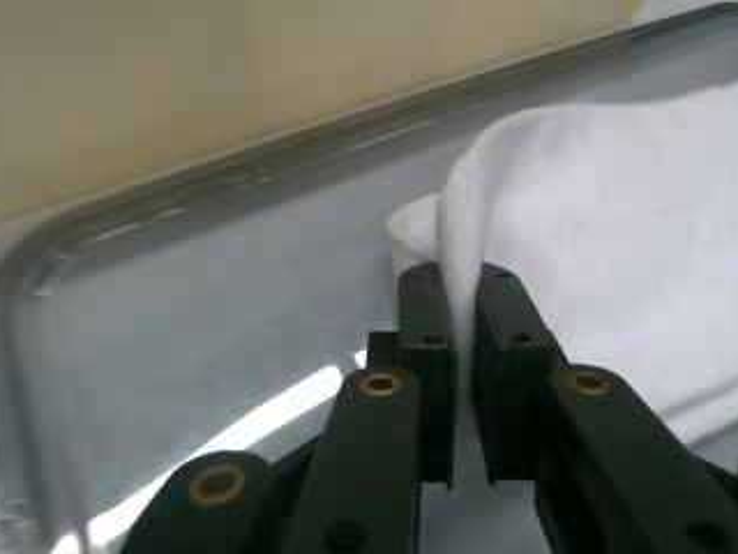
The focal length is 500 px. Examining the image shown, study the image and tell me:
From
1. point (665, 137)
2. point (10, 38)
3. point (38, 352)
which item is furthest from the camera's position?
point (665, 137)

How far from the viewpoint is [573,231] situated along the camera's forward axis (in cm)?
11.6

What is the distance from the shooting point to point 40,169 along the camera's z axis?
12.3 cm

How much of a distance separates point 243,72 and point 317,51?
20 millimetres

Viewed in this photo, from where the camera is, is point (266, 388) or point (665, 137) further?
point (665, 137)

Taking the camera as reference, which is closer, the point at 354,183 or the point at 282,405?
the point at 282,405

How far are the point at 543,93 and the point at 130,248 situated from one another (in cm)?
14.0

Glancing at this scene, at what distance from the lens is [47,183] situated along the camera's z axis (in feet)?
0.416

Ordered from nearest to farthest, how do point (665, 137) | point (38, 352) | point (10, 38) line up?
point (10, 38)
point (38, 352)
point (665, 137)

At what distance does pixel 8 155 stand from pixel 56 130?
12 mm

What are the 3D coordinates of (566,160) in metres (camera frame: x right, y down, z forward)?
(0.052, -0.031, 0.128)

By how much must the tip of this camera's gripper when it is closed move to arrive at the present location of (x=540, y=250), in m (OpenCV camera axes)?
(0.022, -0.014, 0.000)

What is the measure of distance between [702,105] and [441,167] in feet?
0.279

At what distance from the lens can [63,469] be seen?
0.107 meters

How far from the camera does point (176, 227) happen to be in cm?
13.7

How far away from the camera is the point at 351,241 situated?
0.452ft

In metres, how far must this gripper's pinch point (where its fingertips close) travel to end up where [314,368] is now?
0.034

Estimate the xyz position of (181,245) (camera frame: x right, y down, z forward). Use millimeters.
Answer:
(-49, -8, 134)

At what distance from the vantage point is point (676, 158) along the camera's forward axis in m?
0.135

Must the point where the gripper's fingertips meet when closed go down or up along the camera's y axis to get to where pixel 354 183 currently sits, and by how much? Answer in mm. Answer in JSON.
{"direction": "up", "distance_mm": 35}

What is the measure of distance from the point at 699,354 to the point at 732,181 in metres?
0.061

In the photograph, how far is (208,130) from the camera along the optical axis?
13.6cm

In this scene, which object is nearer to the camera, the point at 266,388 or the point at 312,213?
the point at 266,388

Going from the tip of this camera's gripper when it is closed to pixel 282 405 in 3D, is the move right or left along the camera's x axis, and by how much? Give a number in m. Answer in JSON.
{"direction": "left", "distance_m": 0.037}

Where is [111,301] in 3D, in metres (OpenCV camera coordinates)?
(-0.063, 0.006, 0.126)

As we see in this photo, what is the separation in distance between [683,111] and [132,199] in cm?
16.3

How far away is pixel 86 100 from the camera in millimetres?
113
